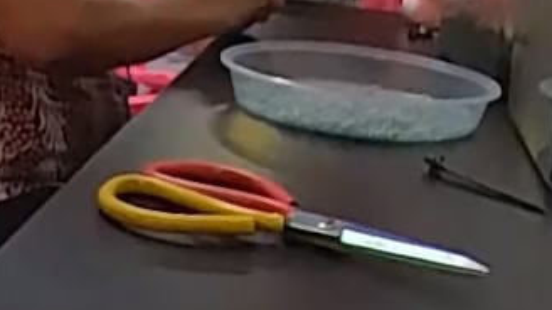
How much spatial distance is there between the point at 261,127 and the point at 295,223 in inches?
10.00

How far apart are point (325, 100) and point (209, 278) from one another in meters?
0.360

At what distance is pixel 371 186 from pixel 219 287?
0.937ft

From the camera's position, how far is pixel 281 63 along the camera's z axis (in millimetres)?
936

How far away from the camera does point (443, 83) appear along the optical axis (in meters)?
0.959

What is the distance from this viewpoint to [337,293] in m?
0.509

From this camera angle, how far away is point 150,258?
49.3 cm

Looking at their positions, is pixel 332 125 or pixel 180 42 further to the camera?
pixel 180 42

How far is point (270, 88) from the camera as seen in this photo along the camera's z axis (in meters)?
0.840

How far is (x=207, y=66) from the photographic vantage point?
3.110ft

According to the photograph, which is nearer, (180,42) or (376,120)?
(376,120)

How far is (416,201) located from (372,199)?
3.6 centimetres

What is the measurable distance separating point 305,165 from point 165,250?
0.277 metres

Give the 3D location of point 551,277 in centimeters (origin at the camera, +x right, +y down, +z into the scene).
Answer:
(19.0, 8.4, 66.6)

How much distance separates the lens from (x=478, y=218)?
68.5 cm

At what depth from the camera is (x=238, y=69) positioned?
2.836 ft

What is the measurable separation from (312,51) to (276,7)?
0.223 meters

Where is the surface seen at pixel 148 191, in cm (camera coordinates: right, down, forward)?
(-7.4, 2.1, 57.2)

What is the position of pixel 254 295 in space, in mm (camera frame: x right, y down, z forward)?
(-11, 73, 504)

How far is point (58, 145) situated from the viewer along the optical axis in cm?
101.2
